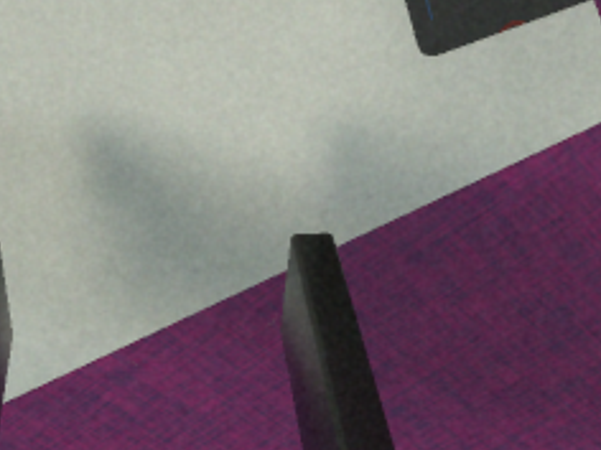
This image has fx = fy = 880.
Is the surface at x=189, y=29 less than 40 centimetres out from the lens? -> yes
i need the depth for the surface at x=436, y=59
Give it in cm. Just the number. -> 18.2
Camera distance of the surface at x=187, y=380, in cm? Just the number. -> 23.2
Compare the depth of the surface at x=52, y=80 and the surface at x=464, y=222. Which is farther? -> surface at x=464, y=222
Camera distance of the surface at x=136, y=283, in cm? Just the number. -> 20.8
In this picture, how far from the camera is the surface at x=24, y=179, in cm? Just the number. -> 18.6
